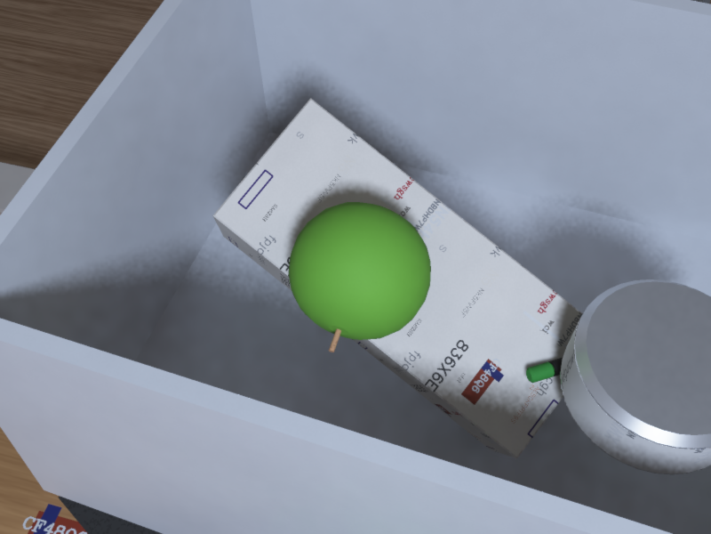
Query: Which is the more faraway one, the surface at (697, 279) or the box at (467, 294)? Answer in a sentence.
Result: The surface at (697, 279) is farther.
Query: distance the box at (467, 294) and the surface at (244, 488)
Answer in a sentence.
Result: That's roughly 14.0 cm.
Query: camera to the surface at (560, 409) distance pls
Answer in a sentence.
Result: It's 55.2 cm away.
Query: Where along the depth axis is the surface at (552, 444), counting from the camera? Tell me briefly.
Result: 54.0 cm or so.
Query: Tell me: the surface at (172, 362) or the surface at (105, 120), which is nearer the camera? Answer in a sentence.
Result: The surface at (105, 120) sits closer.
